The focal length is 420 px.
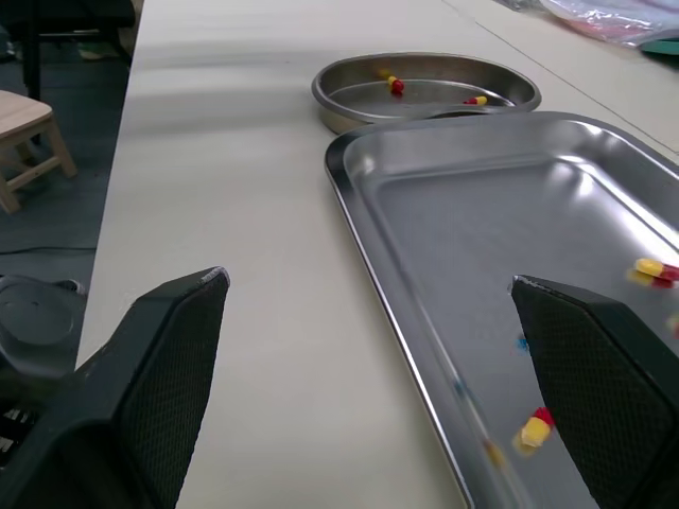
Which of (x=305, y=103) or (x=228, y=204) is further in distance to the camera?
(x=305, y=103)

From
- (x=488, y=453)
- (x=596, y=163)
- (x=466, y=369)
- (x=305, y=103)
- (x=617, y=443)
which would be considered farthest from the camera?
(x=305, y=103)

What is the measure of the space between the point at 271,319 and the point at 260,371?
25 mm

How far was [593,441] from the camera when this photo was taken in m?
0.071

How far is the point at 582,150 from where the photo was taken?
27.8cm

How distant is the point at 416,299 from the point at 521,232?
88 millimetres

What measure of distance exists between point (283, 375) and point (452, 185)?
16.3cm

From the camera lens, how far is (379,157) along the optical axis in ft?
0.842

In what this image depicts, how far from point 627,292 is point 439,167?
126 mm

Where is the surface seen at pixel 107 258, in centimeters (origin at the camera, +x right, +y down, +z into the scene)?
(-11.3, 0.0, 20.0)

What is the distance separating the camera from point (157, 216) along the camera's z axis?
22.2cm

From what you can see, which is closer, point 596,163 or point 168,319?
point 168,319

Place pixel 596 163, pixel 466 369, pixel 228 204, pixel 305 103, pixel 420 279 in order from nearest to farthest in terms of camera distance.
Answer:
pixel 466 369
pixel 420 279
pixel 228 204
pixel 596 163
pixel 305 103

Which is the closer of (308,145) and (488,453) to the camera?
(488,453)

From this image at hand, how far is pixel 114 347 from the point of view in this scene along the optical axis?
0.203 ft

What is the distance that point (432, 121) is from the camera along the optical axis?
0.877 feet

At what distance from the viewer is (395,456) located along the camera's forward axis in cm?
13.9

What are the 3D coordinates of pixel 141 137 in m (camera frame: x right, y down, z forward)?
(-0.134, -0.083, 0.278)

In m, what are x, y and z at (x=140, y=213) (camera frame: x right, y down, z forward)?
(-0.108, -0.024, 0.223)

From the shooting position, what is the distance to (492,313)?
0.189m

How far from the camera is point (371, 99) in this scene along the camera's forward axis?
339mm

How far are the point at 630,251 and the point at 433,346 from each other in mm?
151

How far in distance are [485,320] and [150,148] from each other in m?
0.230
